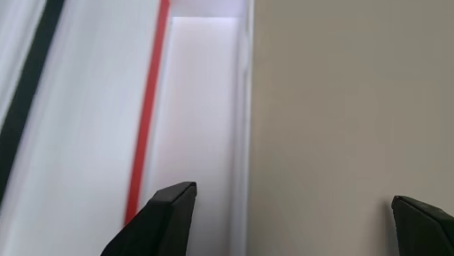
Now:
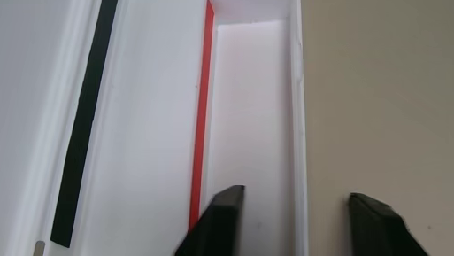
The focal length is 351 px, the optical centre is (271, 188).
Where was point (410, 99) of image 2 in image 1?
out of view
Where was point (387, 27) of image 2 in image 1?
out of view
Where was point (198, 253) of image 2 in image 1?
on the gripper
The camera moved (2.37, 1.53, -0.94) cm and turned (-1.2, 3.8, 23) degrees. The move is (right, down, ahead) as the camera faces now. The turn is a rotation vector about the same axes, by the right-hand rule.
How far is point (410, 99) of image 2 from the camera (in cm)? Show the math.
In image 1: out of view, so can't triangulate
Estimated depth ≈ 13.9 cm
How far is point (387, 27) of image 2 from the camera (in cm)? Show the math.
In image 1: out of view, so can't triangulate
Estimated depth ≈ 15.2 cm
